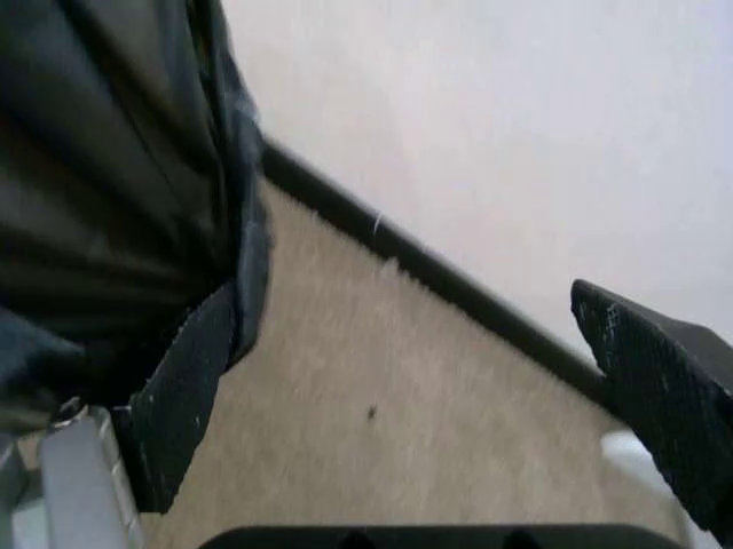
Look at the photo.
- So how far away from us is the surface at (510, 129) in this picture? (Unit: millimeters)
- 413 millimeters
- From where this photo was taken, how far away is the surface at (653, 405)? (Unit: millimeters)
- 85 millimeters
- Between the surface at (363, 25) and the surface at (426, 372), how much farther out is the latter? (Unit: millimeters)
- 113 millimeters
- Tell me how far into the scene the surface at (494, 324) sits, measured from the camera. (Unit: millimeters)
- 586 millimeters
